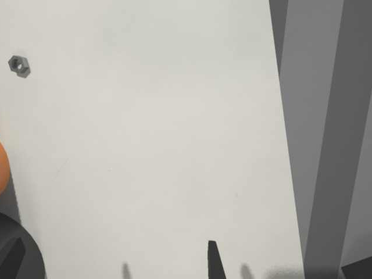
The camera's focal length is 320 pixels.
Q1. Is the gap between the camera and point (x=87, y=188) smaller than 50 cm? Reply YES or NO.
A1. YES.

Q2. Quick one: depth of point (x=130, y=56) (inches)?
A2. About 7.6 in.

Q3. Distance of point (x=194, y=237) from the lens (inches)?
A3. About 8.5 in.

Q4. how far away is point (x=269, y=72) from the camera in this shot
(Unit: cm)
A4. About 18.6 cm.

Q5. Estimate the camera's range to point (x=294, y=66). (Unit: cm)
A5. About 18.5 cm.

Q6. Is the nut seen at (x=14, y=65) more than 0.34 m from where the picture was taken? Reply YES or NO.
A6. NO.

